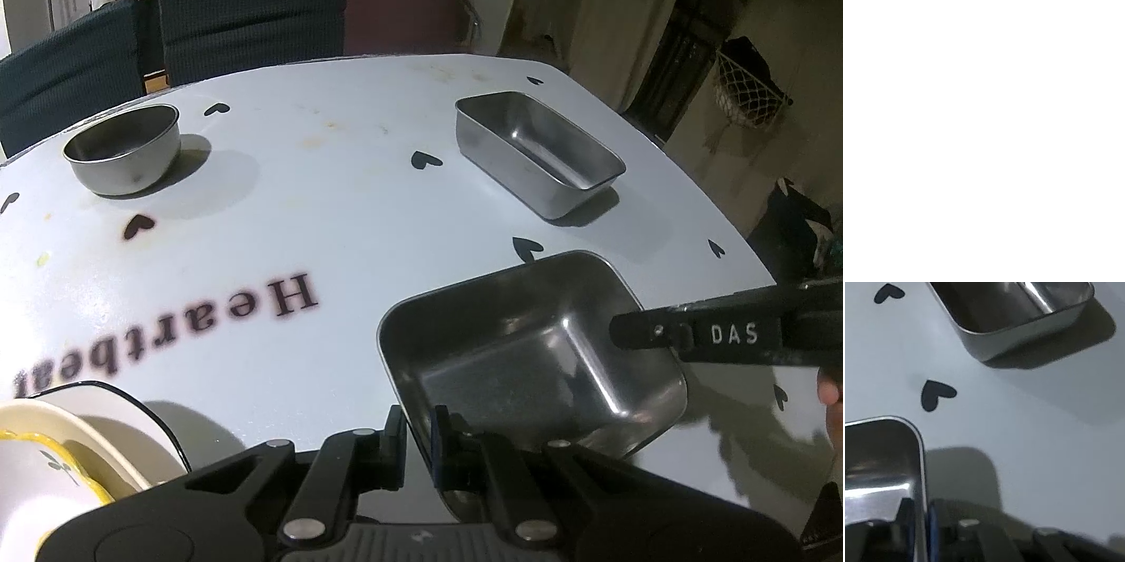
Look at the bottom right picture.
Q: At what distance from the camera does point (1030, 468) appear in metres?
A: 0.229 metres.
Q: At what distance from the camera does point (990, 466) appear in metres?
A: 0.228 metres.
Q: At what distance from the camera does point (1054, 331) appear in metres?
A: 0.256 metres.
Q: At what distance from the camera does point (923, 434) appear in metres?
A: 0.239 metres.
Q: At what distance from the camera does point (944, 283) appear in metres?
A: 0.296 metres.
